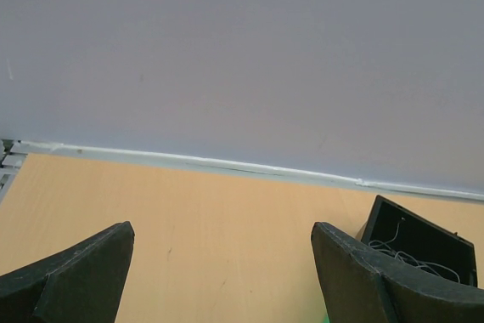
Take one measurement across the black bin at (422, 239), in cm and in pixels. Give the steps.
Actual size ≈ 15.2 cm
Opposite edges: (369, 218), (475, 268)
Size in the image = √((475 − 369)² + (268 − 218)²) = 117 px
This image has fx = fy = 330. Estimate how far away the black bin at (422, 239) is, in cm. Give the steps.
Depth = focal length × actual size / size in the image = 330 × 15.2 / 117 = 42.9 cm
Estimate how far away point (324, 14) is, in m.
0.42
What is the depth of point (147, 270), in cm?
39.8
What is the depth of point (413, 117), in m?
0.54
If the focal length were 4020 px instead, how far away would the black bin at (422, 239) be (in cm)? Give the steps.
Depth = focal length × actual size / size in the image = 4020 × 15.2 / 117 = 522.3 cm
